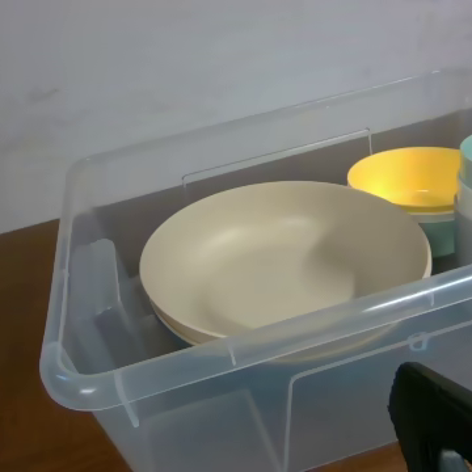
- Need the left-right offset of the cream bowl at (283, 264) wrt the fingertips. Give it in inches. No need to be exact.
- right: 3 inches
- How far must you still advance to be level with the cream bowl at (283, 264) (inches)? No need to be exact.
- about 10 inches
